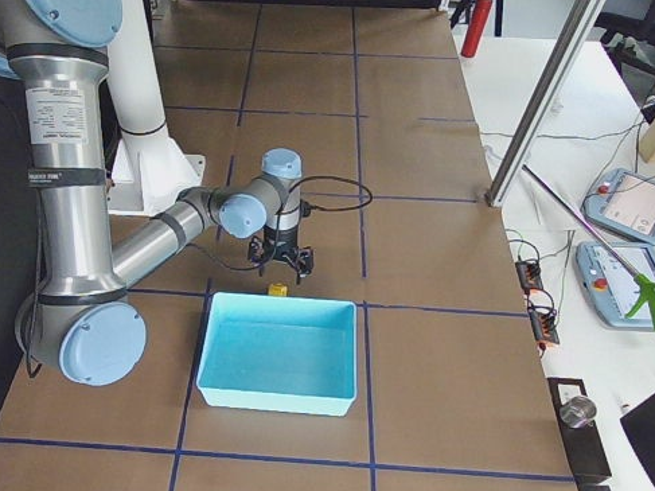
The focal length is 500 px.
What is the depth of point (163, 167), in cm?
137.9
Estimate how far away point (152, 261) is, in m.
0.883
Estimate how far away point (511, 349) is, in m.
1.164
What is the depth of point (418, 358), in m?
1.152
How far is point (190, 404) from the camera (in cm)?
108.7
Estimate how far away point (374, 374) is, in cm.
112.6
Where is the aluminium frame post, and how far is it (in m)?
(577, 26), 1.028 m
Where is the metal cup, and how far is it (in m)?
(577, 412), 1.085 m
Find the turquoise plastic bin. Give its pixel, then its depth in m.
(285, 354), 1.149 m
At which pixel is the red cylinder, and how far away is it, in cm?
(478, 18), 200.4 cm
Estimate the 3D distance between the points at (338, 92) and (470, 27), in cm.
73.9
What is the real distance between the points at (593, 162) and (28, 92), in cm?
182.1
